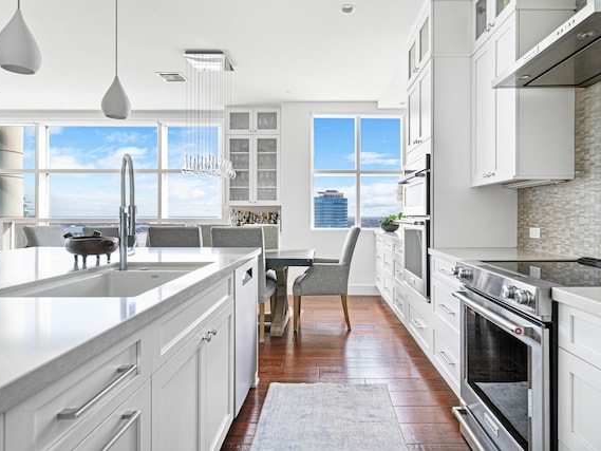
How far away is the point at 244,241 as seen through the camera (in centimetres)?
324

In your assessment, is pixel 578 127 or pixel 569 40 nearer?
pixel 569 40

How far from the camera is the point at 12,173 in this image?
622 cm

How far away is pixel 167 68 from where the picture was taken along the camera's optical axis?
14.5 ft

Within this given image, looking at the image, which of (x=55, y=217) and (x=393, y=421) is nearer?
(x=393, y=421)

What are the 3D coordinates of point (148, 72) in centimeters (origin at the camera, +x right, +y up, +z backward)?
(-174, 176, -453)

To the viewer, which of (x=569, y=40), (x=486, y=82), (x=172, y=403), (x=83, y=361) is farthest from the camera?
(x=486, y=82)

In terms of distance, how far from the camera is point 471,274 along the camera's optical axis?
181cm

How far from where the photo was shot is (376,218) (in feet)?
18.9

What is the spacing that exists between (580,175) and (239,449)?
2312mm

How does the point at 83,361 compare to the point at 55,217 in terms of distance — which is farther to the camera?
the point at 55,217

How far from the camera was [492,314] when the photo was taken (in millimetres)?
1577

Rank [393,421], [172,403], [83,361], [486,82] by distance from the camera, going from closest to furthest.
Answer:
[83,361] → [172,403] → [393,421] → [486,82]

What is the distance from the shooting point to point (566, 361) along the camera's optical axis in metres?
1.20

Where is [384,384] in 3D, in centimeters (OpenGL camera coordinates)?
(54, -102, -252)

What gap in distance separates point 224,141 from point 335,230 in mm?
2092

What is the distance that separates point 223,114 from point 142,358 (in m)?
5.35

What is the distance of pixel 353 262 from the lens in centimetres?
556

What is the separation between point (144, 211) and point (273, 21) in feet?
13.0

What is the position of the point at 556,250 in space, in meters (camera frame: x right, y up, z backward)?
(1.55, -0.15, -2.36)

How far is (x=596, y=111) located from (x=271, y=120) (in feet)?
14.2

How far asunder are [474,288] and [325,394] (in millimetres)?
1149

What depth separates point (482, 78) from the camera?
264 centimetres
